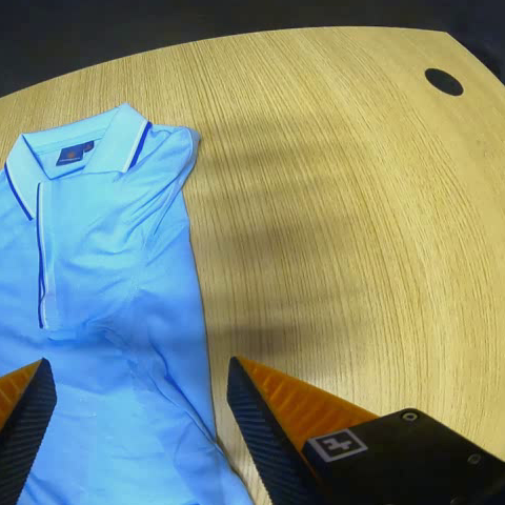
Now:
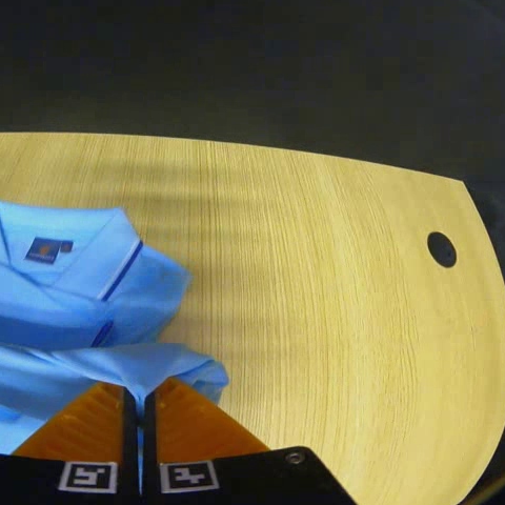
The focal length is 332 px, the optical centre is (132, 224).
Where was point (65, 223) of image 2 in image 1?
[83, 130]
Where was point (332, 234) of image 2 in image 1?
[325, 81]
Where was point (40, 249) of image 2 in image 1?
[67, 155]
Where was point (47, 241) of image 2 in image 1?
[72, 148]
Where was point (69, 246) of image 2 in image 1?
[91, 145]
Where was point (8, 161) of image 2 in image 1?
[27, 109]
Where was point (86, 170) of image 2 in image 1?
[92, 92]
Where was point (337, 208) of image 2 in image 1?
[323, 62]
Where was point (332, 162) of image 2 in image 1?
[308, 31]
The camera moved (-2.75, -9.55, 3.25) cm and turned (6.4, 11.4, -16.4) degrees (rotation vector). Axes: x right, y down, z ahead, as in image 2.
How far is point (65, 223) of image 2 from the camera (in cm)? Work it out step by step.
In image 1: (83, 130)
Lens distortion: too large to triangulate
Depth by eye ≈ 31.2 cm
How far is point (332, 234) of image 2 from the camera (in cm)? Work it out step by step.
In image 1: (325, 81)
Lens distortion: too large to triangulate
Depth by eye ≈ 30.5 cm
